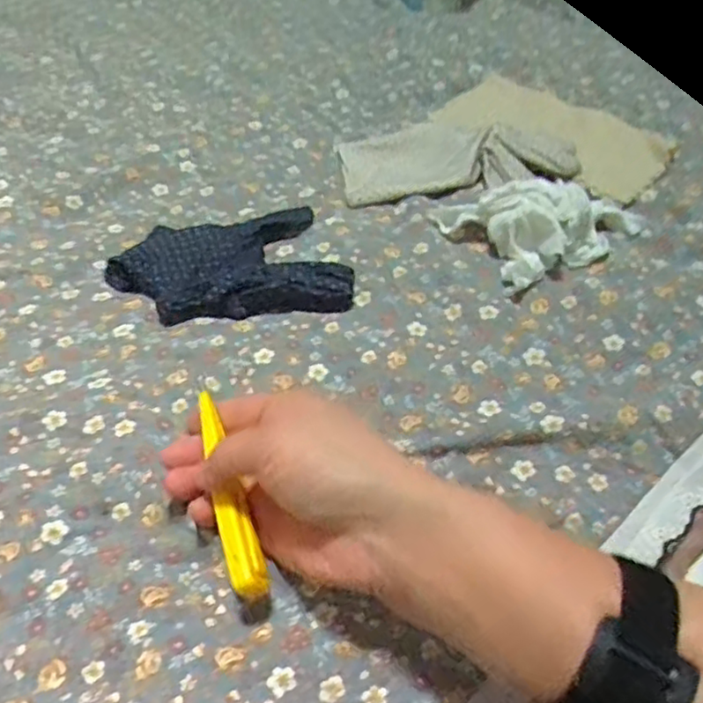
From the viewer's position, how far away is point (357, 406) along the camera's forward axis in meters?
0.40

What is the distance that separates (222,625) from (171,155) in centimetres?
39.9

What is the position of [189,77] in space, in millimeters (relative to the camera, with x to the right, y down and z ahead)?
(-155, -262, 652)

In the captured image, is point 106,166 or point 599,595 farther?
point 106,166

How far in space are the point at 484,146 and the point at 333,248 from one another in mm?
153

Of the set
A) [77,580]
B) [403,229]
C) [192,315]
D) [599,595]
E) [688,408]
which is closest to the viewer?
[599,595]

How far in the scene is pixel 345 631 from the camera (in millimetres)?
307

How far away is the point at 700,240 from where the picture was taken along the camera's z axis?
1.472 feet

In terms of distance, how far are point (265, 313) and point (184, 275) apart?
0.198 feet

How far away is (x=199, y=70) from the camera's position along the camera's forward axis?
0.66 metres

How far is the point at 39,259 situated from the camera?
0.48m

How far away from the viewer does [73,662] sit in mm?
302

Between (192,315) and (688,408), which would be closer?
(688,408)

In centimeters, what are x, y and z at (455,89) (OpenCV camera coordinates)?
(9.3, -23.5, 61.1)

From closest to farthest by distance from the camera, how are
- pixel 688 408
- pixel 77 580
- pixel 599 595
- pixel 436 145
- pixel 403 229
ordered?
pixel 599 595, pixel 77 580, pixel 688 408, pixel 403 229, pixel 436 145

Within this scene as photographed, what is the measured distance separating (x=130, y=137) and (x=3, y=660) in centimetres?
43.6

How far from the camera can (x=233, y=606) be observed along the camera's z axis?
31.6 cm

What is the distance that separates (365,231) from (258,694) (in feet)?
1.00

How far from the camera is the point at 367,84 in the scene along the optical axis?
644 mm

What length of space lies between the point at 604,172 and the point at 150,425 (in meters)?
0.35

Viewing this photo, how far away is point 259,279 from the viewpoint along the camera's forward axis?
1.425ft

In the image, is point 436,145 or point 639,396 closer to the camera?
point 639,396

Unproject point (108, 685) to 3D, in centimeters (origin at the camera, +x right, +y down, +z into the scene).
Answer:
(-10.5, 14.4, 29.4)
